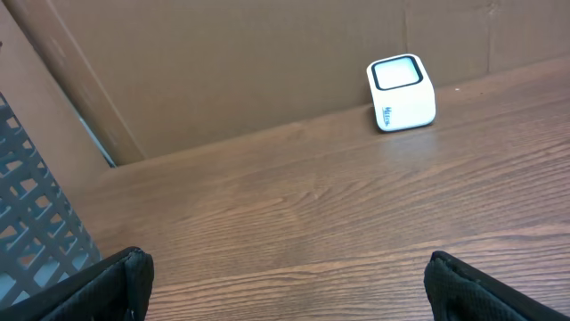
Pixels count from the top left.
Relative to the gripper, the grey crate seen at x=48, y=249 is on the left.
The scene depth at the grey crate is 10.3 inches.
